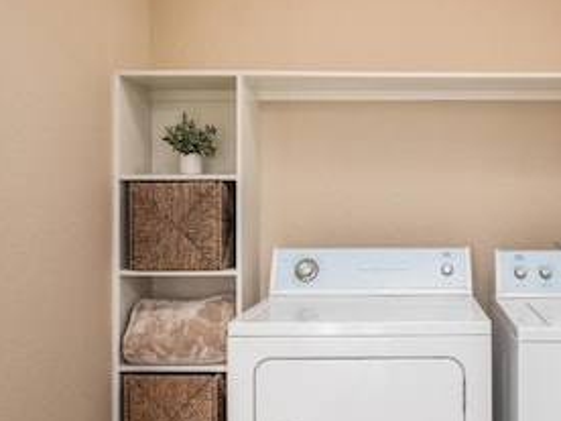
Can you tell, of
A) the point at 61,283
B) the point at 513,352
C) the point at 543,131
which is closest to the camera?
the point at 513,352

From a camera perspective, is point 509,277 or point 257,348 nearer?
point 257,348

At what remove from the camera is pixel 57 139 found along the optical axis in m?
2.15

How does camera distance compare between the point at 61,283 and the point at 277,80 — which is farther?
the point at 277,80

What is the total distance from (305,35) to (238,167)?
620 mm

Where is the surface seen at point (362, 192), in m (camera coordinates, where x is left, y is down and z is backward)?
(-0.32, -0.07, -2.66)

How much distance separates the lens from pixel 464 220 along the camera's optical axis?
257cm

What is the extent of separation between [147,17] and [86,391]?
4.62ft

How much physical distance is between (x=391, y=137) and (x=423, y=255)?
1.65 feet

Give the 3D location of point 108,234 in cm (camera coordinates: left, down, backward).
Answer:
(55, 9, -247)

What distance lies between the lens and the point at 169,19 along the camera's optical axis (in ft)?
9.35

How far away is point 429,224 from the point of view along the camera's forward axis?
8.52 feet

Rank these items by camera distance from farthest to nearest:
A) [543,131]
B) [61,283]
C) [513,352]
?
1. [543,131]
2. [61,283]
3. [513,352]

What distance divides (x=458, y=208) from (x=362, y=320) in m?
0.93

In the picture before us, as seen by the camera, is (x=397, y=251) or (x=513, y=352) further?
(x=397, y=251)

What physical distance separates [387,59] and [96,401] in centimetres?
157

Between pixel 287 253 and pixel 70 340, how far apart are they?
29.6 inches

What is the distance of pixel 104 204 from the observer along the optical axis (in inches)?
96.1

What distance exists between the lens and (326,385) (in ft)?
5.82

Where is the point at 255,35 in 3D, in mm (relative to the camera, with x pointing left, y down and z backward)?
(77, -649, -2775)

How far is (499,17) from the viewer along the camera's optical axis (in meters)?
2.60

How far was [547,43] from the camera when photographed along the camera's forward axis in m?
2.55

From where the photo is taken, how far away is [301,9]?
2742mm
